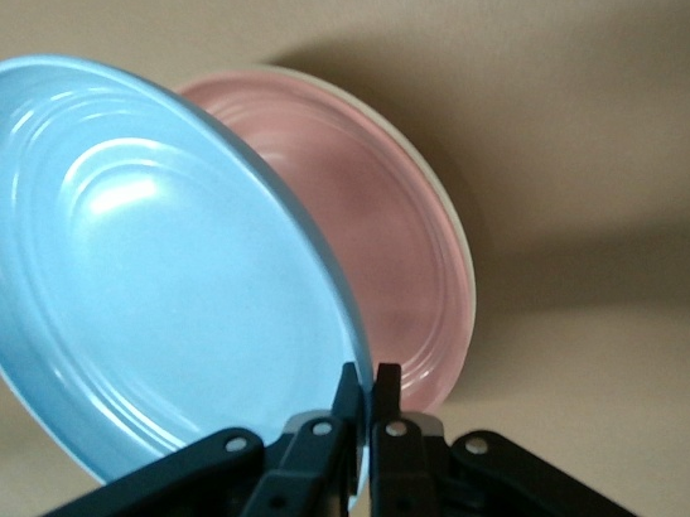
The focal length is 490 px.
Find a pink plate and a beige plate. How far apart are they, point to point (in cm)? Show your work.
Pink plate: at (380, 240), depth: about 21.9 cm
Beige plate: at (457, 242), depth: about 21.1 cm
Offset in the image plane: about 3.4 cm
Depth offset = 21.9 - 21.1 = 0.8 cm
Total distance = sqrt(offset in the image plane^2 + depth offset^2) = sqrt(3.4^2 + 0.8^2) = 3.5 cm
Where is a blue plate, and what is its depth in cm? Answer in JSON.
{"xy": [165, 278], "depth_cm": 17.5}
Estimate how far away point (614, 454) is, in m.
0.24
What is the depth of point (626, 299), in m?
0.21
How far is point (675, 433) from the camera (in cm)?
22.4
